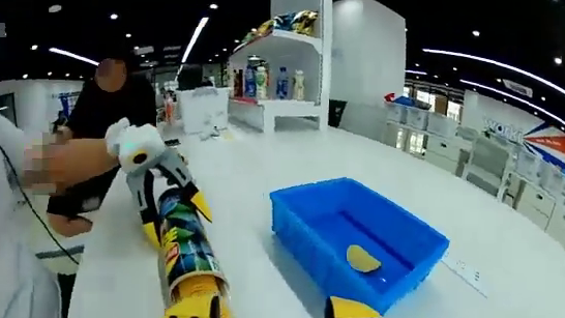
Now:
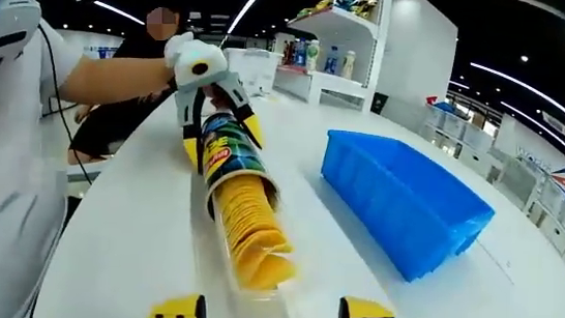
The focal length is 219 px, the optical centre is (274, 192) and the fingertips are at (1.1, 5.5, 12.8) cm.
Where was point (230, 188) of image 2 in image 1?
[184, 288]
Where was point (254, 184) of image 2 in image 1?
[204, 282]
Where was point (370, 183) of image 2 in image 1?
[313, 248]
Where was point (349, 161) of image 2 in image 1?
[293, 222]
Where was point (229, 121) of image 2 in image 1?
[178, 202]
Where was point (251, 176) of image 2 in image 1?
[200, 276]
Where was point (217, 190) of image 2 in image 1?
[175, 290]
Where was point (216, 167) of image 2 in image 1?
[170, 267]
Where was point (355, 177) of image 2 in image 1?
[301, 239]
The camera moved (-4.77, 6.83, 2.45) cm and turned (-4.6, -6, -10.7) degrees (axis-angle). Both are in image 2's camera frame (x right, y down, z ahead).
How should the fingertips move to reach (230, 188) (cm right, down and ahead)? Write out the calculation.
Match in image 1: (184, 288)
Lens distortion: too large to triangulate
Depth ≈ 17.0 cm
Right of the camera = (x - centre x) · depth / focal length = (230 - 274) · 17.0 / 219 = -3.4 cm
Down from the camera = (y - centre y) · depth / focal length = (188 - 192) · 17.0 / 219 = -0.3 cm
From the fingertips = (right, down, depth) - fingertips = (-3.4, -0.3, 17.0) - (1.1, 5.5, 12.8) = (-4.5, -5.8, 4.2) cm
If I closed now, would that point be between the fingertips? no
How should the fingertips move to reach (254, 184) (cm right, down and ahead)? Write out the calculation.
Match in image 1: (204, 282)
Lens distortion: too large to triangulate
Depth ≈ 17.3 cm
Right of the camera = (x - centre x) · depth / focal length = (254 - 274) · 17.3 / 219 = -1.6 cm
Down from the camera = (y - centre y) · depth / focal length = (184 - 192) · 17.3 / 219 = -0.6 cm
From the fingertips = (right, down, depth) - fingertips = (-1.6, -0.6, 17.3) - (1.1, 5.5, 12.8) = (-2.7, -6.1, 4.5) cm
If I closed now, would that point be between the fingertips? no
